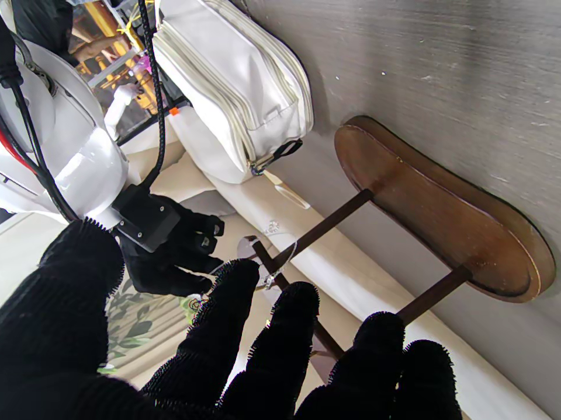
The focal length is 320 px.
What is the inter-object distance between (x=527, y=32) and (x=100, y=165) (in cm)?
27.0

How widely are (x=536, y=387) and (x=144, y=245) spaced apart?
0.447 m

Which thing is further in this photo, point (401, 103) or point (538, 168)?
point (401, 103)

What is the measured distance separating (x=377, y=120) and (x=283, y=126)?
0.111 metres

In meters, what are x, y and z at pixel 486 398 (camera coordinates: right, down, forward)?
(0.257, 0.239, 0.426)

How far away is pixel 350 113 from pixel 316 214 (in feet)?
1.170

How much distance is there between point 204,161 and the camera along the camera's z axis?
0.785 metres

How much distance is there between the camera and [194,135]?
805 millimetres

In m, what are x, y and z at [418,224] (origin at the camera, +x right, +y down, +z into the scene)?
(0.147, 0.017, 0.368)

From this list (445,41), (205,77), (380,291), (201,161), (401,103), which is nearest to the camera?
(445,41)

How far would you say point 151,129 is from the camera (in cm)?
77.3

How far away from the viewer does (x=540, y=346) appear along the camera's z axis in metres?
0.320

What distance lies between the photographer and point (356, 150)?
0.373 metres

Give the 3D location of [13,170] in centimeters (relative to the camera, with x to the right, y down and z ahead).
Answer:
(-17.5, -2.7, 18.9)

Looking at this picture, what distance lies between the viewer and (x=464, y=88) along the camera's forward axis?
21.4cm

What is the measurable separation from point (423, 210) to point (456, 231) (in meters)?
0.037

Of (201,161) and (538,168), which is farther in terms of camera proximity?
(201,161)

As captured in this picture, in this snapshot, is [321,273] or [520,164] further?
[321,273]

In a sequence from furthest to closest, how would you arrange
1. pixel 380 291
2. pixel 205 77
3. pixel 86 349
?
1. pixel 380 291
2. pixel 205 77
3. pixel 86 349

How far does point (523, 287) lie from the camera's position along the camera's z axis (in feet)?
0.917

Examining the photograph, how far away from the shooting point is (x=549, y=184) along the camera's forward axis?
207 mm

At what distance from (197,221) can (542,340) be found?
1.140 ft

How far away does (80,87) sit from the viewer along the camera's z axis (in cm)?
21.2
